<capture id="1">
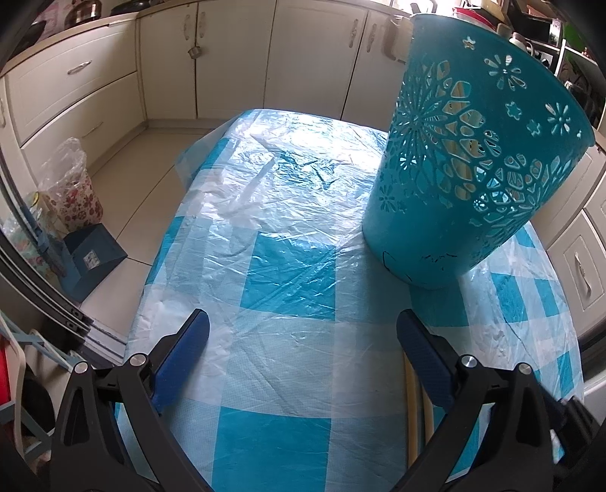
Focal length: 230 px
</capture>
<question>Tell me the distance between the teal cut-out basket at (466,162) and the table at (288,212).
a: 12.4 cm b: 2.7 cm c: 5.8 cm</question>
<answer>a: 12.4 cm</answer>
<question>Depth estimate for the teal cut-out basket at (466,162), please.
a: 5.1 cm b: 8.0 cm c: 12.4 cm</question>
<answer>b: 8.0 cm</answer>
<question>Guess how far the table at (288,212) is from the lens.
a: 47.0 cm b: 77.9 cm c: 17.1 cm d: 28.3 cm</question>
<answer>c: 17.1 cm</answer>
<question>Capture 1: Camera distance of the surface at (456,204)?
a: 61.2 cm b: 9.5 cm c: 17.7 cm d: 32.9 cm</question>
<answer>b: 9.5 cm</answer>
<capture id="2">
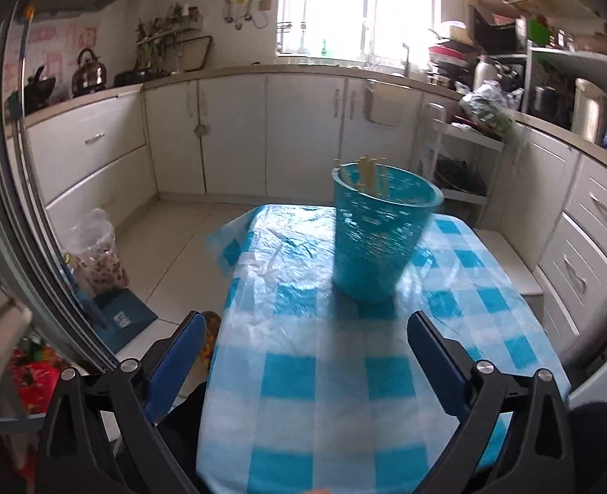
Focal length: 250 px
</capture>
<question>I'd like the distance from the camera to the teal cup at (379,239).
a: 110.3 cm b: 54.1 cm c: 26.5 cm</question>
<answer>c: 26.5 cm</answer>
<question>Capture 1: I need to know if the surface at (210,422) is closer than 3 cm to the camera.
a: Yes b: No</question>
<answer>b: No</answer>
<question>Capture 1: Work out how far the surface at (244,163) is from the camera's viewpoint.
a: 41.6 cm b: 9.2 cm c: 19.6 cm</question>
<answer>c: 19.6 cm</answer>
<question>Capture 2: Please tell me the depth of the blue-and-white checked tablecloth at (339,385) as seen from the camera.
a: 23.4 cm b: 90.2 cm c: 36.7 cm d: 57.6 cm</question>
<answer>a: 23.4 cm</answer>
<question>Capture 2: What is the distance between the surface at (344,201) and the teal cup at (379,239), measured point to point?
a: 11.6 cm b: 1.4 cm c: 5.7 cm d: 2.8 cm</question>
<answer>c: 5.7 cm</answer>
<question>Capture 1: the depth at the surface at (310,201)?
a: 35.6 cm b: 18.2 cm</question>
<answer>b: 18.2 cm</answer>
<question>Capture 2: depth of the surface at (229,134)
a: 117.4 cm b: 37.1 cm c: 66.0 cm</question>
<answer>a: 117.4 cm</answer>
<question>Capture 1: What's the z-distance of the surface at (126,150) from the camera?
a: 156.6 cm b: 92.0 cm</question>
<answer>b: 92.0 cm</answer>
